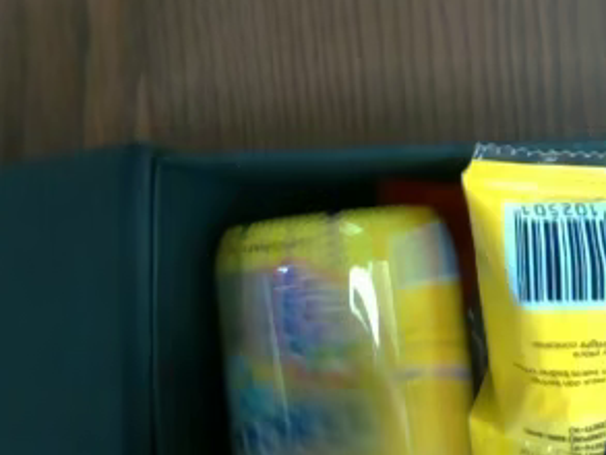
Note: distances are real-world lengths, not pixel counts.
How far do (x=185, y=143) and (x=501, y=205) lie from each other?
128 millimetres

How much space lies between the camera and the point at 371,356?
162mm

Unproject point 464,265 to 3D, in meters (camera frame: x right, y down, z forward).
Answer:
(0.040, 0.009, 0.167)

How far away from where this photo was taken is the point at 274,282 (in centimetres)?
16.5

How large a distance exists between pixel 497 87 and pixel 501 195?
8.7 cm

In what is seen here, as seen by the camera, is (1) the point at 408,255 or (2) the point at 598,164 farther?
(1) the point at 408,255

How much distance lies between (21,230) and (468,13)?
149mm

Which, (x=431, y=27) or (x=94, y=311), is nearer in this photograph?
(x=94, y=311)

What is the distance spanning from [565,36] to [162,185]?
0.14 m

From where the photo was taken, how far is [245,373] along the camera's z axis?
0.549 ft

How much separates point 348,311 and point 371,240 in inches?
0.70

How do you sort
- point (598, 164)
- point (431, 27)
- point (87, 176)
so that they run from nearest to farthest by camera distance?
point (598, 164), point (87, 176), point (431, 27)

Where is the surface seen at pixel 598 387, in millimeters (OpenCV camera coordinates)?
(60, 32, 137)

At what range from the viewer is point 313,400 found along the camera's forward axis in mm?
163

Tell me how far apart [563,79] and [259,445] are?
14.1 centimetres

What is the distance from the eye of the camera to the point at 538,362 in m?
0.14

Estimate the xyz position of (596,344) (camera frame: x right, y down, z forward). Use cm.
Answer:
(5.8, 2.3, 13.5)

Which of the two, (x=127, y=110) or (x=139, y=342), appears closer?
(x=139, y=342)

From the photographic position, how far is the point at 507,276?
13.7 centimetres

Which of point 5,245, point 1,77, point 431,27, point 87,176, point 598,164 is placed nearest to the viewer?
point 598,164

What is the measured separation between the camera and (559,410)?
0.462ft

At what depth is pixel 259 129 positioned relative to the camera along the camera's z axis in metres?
0.23

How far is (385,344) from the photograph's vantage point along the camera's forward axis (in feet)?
0.53
